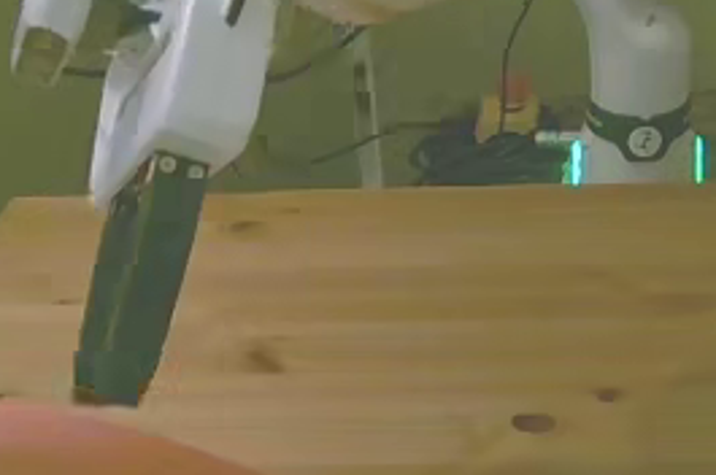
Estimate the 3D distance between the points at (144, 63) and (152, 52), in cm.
1.9
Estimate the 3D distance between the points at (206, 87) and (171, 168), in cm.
4.3
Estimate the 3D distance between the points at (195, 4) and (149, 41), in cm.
8.7
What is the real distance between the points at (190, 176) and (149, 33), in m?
0.08
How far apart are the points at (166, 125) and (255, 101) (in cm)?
3.4
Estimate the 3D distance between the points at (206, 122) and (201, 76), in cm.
1.7
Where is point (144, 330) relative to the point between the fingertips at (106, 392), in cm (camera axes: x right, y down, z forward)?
2.9, -3.0, -4.0
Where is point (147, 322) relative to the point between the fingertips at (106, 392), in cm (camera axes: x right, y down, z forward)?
3.0, -3.3, -4.0
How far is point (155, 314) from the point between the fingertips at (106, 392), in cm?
6.2
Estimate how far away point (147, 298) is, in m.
0.42
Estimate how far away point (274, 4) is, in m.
0.41
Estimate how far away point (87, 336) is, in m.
0.49
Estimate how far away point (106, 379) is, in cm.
41.4
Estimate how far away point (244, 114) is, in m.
0.40
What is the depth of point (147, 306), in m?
0.42
